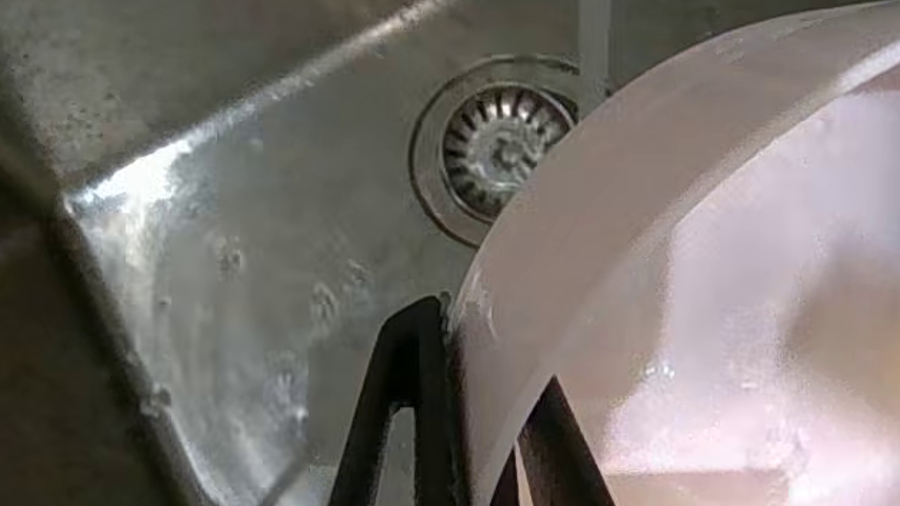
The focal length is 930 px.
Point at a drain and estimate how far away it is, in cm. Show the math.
Pixel: (497, 116)
Opposite edges: (425, 207), (545, 58)
Span in pixels = √((545 − 425)² + (207 − 58)²) = 191 px
Real span ≈ 10.9 cm
Distance from the camera = focal length × real span / span in pixels = 930 × 10.9 / 191 = 53.1 cm
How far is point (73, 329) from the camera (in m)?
0.468
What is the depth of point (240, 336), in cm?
49.5
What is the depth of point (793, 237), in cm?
15.9
